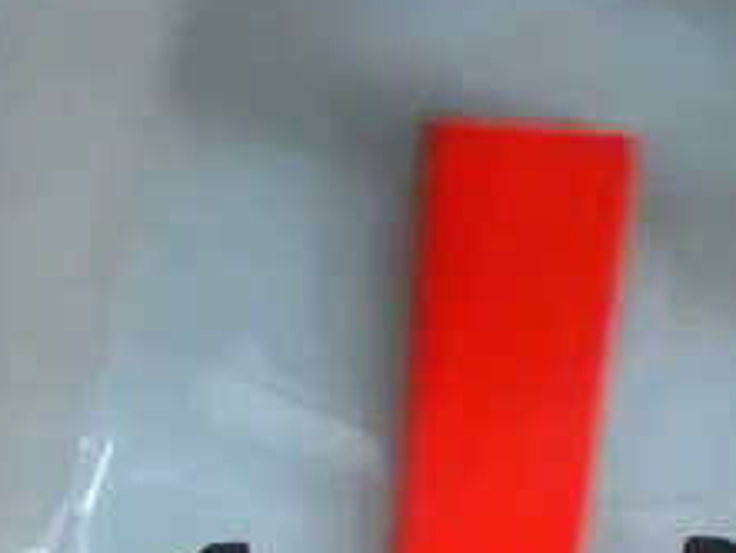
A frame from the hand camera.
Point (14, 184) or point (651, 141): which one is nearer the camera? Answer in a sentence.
Comparing how far point (14, 184) and point (651, 141) are from the camera, the nearer is point (14, 184).
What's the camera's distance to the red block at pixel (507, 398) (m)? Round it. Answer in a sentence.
In this image, the depth of the red block at pixel (507, 398) is roughly 0.16 metres.
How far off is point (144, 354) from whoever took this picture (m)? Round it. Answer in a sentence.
The z-distance from the camera to point (144, 354) is 0.17 metres.
